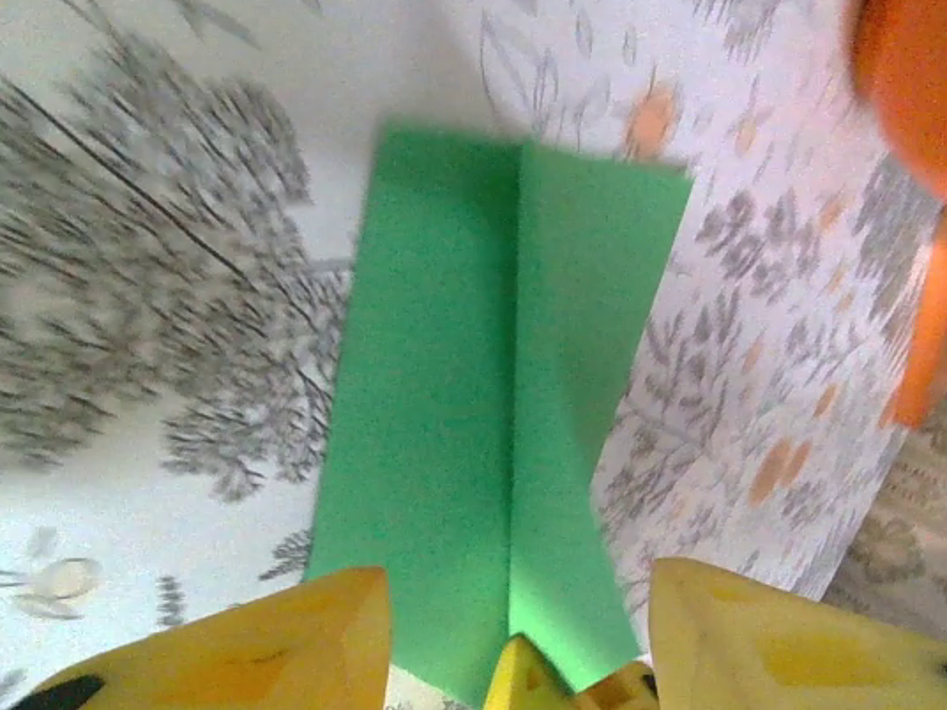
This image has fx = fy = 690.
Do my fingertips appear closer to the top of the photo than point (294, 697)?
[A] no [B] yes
B
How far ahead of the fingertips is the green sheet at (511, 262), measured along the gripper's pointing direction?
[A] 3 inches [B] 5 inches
A
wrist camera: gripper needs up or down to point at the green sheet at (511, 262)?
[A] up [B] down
A
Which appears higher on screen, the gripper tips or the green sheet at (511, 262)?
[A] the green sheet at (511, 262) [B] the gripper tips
A
